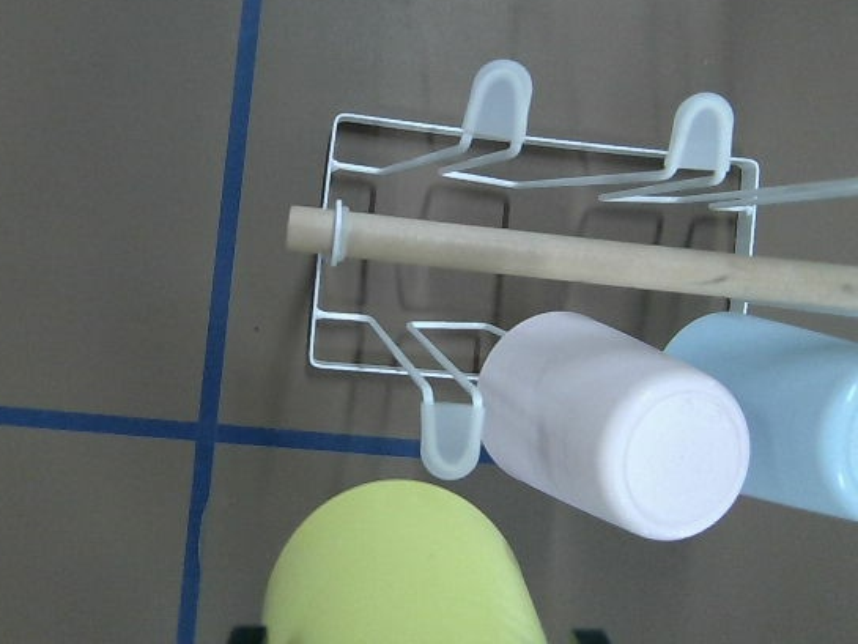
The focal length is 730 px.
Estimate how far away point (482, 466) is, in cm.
39.4
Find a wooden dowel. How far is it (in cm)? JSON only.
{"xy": [377, 238], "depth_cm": 21.5}
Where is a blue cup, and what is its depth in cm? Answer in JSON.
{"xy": [789, 375], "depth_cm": 25.4}
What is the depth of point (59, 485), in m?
0.38
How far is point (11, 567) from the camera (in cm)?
38.1
